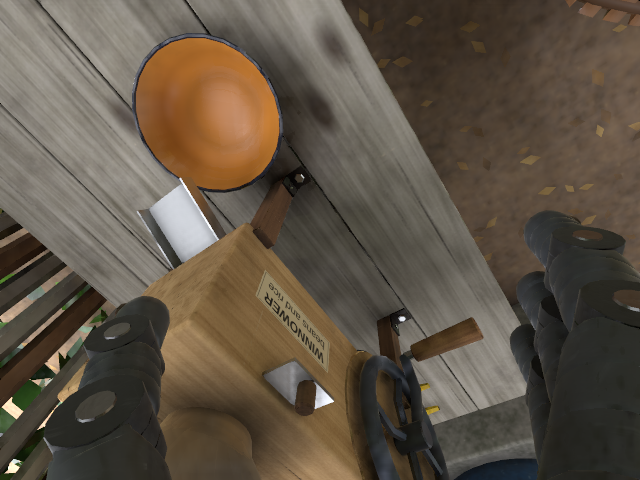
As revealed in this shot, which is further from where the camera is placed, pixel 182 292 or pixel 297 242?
pixel 297 242

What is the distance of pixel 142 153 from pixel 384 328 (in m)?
0.45

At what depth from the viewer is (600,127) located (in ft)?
3.81

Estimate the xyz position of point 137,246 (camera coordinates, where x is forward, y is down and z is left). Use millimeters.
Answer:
(557, 10, 292)

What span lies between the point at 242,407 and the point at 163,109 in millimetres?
356

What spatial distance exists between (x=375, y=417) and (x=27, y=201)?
58.4cm

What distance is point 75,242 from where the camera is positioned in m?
0.56

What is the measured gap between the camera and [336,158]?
1.533ft

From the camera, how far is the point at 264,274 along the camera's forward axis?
325 mm

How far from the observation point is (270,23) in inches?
15.69

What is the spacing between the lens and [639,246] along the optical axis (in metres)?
1.36

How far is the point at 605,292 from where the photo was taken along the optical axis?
0.225 feet

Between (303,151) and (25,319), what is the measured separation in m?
0.58

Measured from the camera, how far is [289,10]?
39.1 cm

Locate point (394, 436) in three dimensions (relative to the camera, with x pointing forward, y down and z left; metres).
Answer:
(0.360, 0.203, -0.077)

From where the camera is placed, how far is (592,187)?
1.26 m

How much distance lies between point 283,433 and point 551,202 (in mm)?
1391

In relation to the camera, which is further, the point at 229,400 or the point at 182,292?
the point at 182,292

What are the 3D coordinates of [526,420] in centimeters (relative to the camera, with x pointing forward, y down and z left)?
(104.3, 54.0, -61.8)

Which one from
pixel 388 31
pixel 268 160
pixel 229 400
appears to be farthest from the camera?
pixel 388 31

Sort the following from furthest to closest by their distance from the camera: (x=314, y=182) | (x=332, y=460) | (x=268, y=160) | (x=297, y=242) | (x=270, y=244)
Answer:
(x=297, y=242) > (x=314, y=182) > (x=268, y=160) > (x=270, y=244) > (x=332, y=460)

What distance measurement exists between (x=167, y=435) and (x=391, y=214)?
0.38 m

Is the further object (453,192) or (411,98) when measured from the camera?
(453,192)
